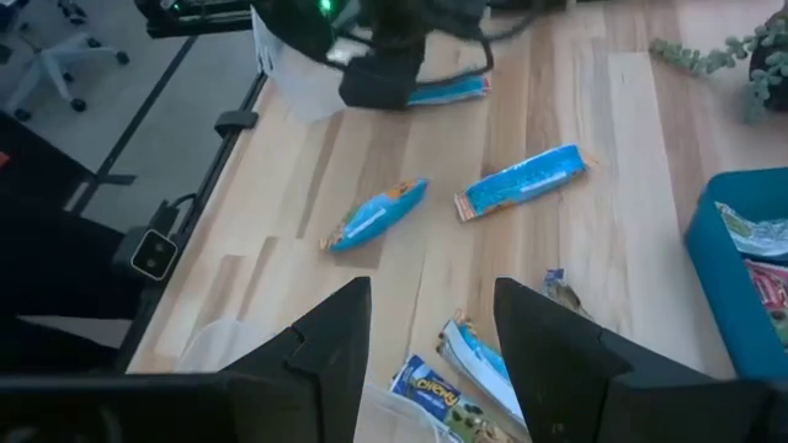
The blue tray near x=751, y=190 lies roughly 13 inches from the fingertips.
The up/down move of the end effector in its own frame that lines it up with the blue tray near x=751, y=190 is 1 inch down.
